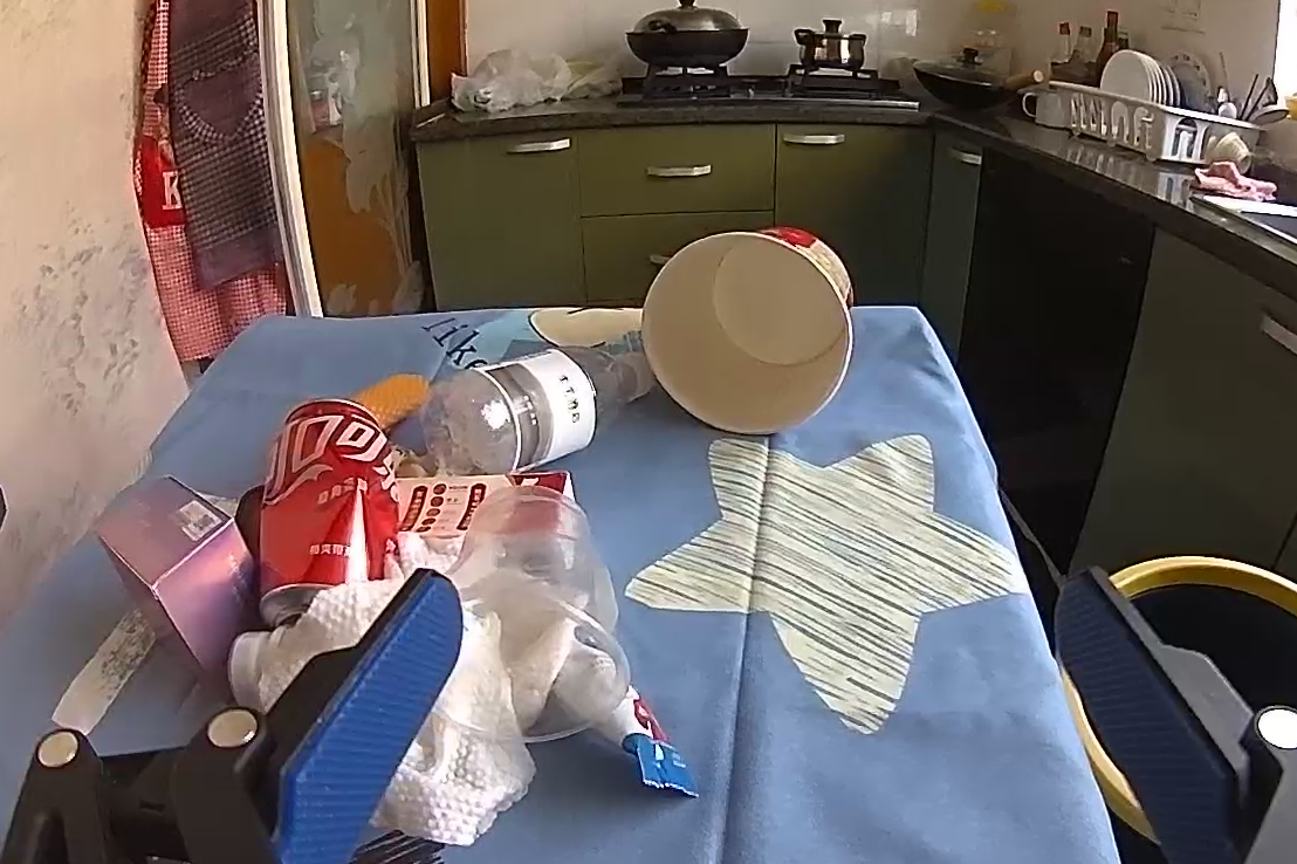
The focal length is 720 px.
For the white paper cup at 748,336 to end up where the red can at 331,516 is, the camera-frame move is 180 mm to the left, 87 mm down and 198 mm back.
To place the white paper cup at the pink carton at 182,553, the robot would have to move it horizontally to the left in the image.
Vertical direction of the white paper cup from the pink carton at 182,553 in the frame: up
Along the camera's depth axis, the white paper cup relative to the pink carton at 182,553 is farther.
